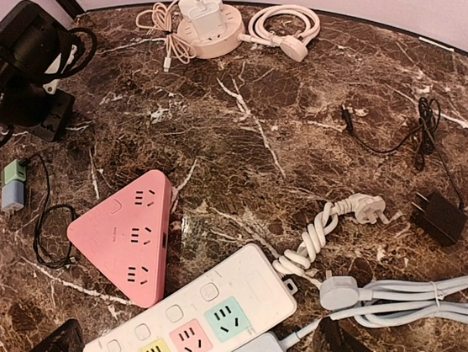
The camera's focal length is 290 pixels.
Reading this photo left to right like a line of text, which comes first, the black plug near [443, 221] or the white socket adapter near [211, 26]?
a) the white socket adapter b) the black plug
a)
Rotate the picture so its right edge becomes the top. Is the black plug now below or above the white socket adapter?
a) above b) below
a)
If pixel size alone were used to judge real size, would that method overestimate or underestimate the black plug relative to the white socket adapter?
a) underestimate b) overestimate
b)
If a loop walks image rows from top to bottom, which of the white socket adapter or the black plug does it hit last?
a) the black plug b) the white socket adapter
a)
